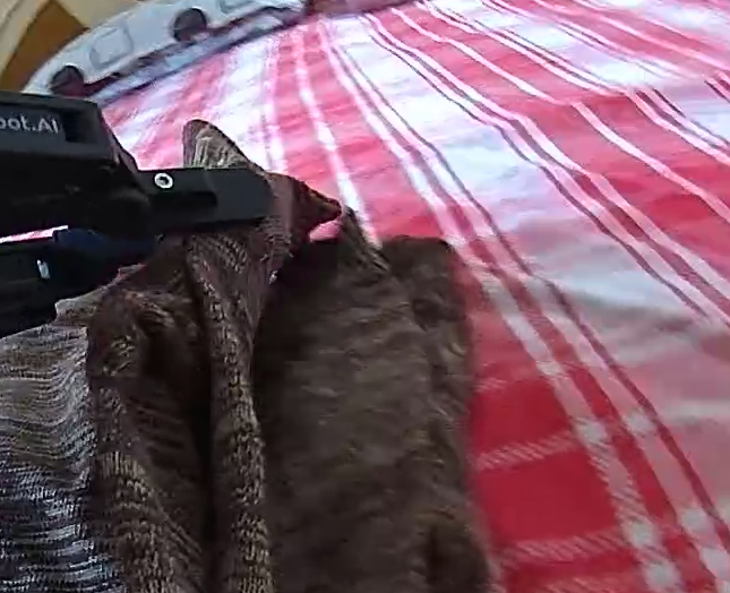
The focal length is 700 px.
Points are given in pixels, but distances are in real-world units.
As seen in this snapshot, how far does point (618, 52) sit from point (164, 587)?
1.950 feet

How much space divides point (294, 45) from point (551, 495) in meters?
1.009

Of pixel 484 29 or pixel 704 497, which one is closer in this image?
pixel 704 497

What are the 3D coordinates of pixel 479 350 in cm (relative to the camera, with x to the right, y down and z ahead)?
(3.9, 1.7, 23.4)

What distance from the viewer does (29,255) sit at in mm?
184

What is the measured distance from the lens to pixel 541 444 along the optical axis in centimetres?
18.4

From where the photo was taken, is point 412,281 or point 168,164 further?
point 168,164

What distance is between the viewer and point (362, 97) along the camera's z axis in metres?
0.618

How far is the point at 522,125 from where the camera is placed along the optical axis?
0.444m

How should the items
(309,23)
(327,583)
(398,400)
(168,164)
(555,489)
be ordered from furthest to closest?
(309,23) → (168,164) → (398,400) → (555,489) → (327,583)

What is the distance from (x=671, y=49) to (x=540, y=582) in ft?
1.808

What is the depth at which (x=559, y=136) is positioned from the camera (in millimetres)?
411

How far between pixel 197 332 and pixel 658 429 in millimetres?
123

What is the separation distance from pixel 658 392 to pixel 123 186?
0.504 ft

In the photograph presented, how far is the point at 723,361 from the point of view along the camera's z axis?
0.640 ft

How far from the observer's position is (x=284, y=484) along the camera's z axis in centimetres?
17.3

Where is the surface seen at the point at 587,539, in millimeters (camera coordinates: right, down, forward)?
(54, 53, 151)

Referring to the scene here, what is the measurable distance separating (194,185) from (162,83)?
3.789 feet

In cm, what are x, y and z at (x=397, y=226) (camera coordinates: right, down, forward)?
(1.7, -3.6, 35.4)

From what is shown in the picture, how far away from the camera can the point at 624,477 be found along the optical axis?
166 mm

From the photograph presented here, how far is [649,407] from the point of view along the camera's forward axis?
0.186 m

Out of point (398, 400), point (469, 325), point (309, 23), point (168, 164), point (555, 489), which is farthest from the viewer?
point (309, 23)

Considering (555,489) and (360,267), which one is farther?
(360,267)
